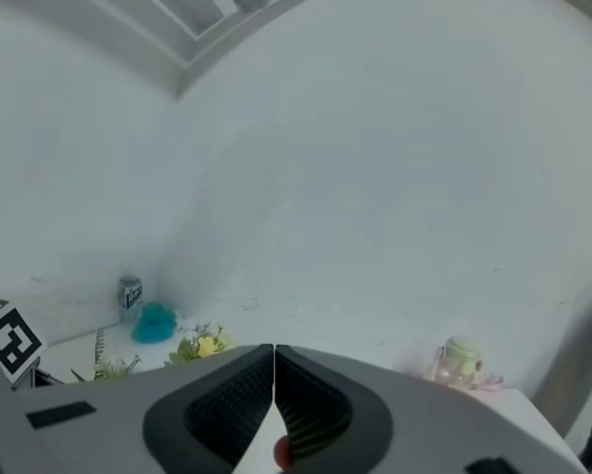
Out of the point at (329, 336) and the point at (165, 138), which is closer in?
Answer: point at (329, 336)
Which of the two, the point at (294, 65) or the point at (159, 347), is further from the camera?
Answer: point at (294, 65)
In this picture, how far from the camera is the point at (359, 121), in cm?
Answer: 46.0
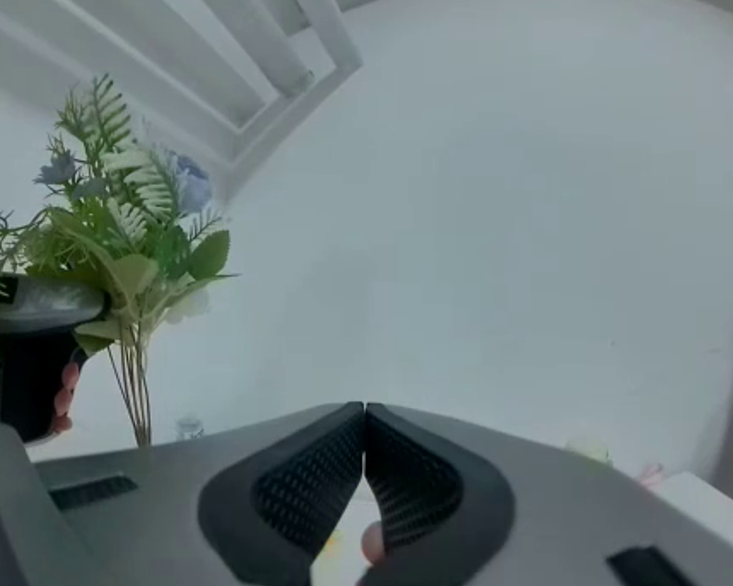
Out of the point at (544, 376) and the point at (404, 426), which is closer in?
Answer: point at (404, 426)
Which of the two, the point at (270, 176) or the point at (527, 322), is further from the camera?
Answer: point at (270, 176)
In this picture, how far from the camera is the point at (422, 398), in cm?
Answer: 51.1
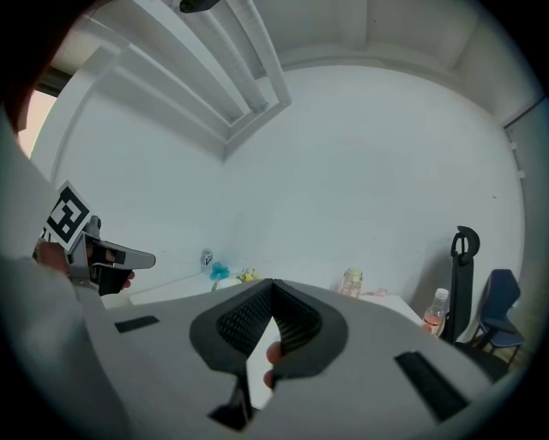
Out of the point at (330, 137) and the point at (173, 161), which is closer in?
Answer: point at (173, 161)
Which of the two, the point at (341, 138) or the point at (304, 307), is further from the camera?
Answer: point at (341, 138)
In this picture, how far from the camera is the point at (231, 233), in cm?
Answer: 86.7
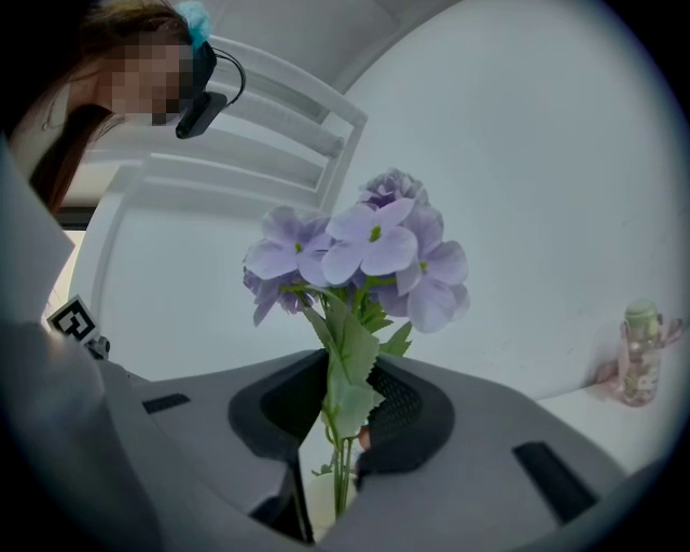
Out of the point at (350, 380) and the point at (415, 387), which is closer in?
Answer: point at (415, 387)
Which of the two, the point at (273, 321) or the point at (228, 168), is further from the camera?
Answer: point at (228, 168)
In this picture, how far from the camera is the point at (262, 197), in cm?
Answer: 72.2
